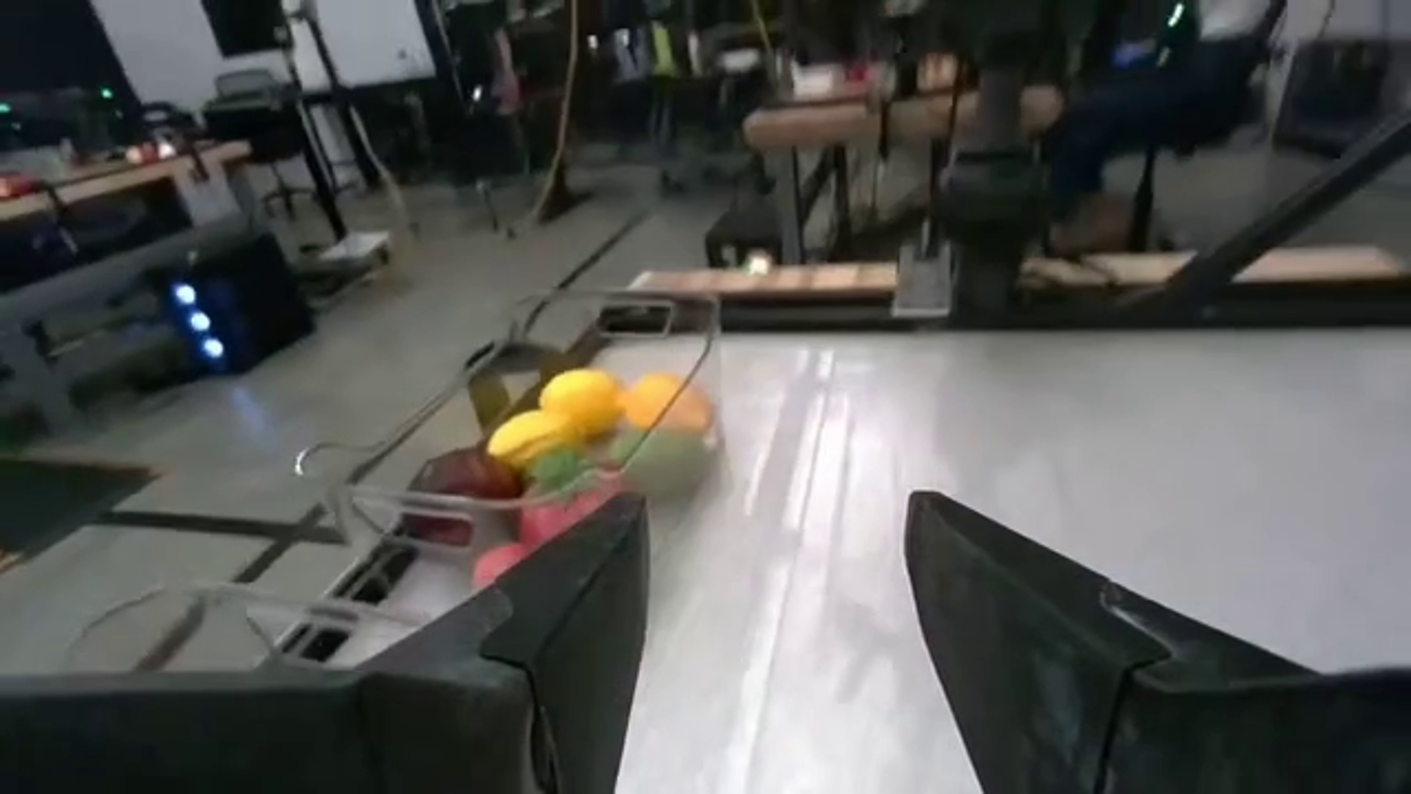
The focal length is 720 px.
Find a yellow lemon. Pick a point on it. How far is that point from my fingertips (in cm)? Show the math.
Where the fingertips would meet: at (778, 528), depth ≈ 11.0 cm
Yellow lemon: at (580, 393), depth ≈ 53.7 cm
Ahead = object depth − fingertip depth = 53.7 − 11.0 = 42.7 cm
Right of the fingertips ≈ -10.9 cm
Down from the fingertips ≈ -2.6 cm
Distance = √(ahead² + right² + down²) = √(42.7² + (-10.9)² + (-2.6)²) = 44.1 cm
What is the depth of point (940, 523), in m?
0.091
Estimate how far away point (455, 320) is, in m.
3.285
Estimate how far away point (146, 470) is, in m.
2.420
